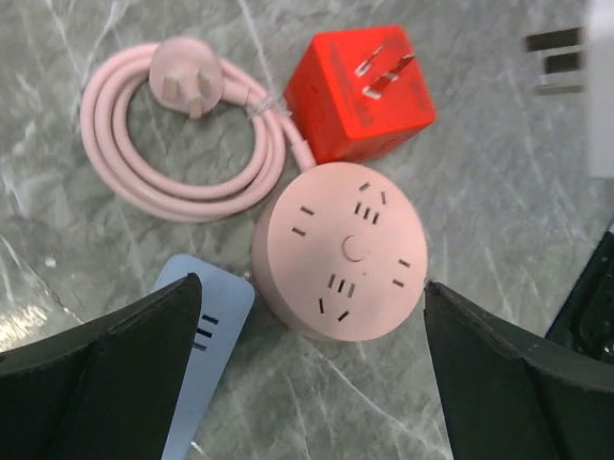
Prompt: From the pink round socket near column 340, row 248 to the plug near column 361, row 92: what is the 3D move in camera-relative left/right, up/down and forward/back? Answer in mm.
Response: right by 10, up by 81, back by 12

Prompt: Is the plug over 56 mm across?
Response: Yes

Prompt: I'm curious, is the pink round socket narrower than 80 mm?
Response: No

